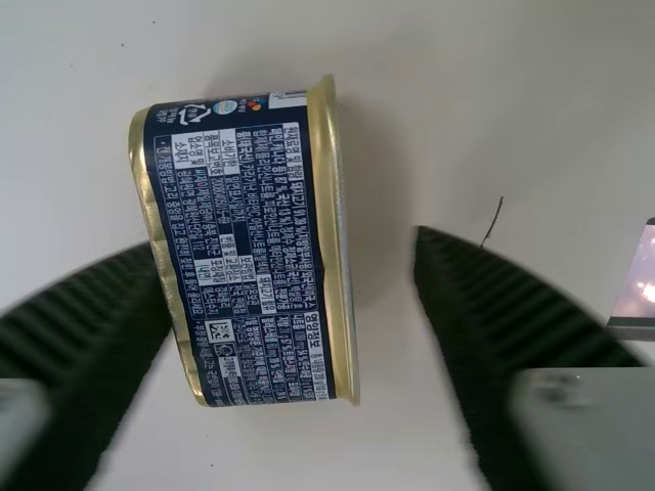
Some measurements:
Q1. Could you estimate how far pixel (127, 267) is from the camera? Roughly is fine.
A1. About 4 inches

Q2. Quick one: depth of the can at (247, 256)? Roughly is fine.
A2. About 4 inches

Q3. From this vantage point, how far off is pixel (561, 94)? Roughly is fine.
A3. About 6 inches

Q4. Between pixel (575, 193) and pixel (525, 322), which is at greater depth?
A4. Pixel (575, 193)

